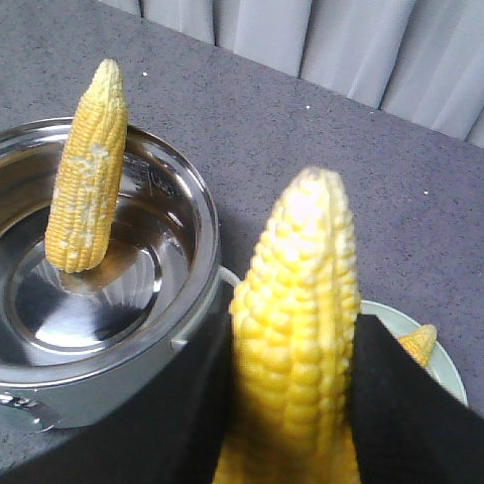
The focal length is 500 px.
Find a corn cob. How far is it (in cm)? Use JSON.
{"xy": [87, 184], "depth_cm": 40.5}
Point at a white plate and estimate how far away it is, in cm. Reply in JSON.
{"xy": [400, 325], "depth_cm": 47.9}
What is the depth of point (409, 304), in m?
0.517
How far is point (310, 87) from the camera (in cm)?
69.0
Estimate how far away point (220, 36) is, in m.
0.703
